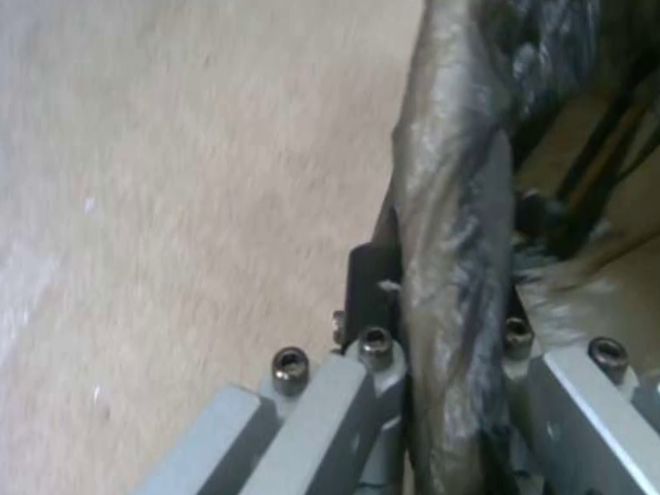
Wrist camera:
> The spot at pixel (281, 334) is how far from the camera in m? Roughly is fine.
0.34 m
> What's the depth of the spot at pixel (113, 5) in this frame in m? Roughly is fine.
0.46 m
> Give me the depth of the spot at pixel (158, 1). (in m) Roughly is fine.
0.46 m
> From this vantage point, how far off is the spot at pixel (85, 164) in m? Roughly is fine.
0.40 m
> Give me the range from the camera to the spot at pixel (146, 291). (in m) Roughly is fine.
0.36 m
> How far apart are the spot at pixel (158, 1) and the spot at pixel (85, 164) in real space, point to point in m? Roughly is fine.
0.16 m
